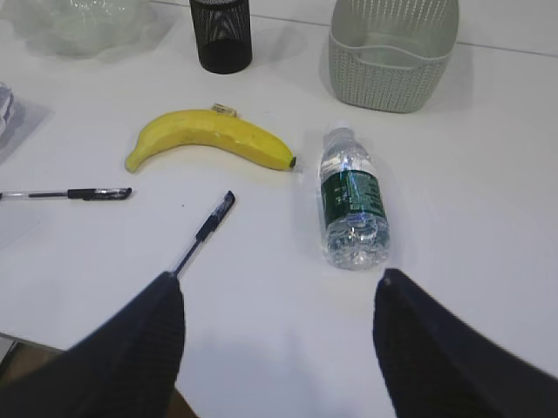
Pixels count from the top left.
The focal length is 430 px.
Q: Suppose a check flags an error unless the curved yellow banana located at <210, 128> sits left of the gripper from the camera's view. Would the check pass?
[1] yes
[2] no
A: [1]
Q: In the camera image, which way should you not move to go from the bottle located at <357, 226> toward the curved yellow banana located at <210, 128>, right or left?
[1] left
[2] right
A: [2]
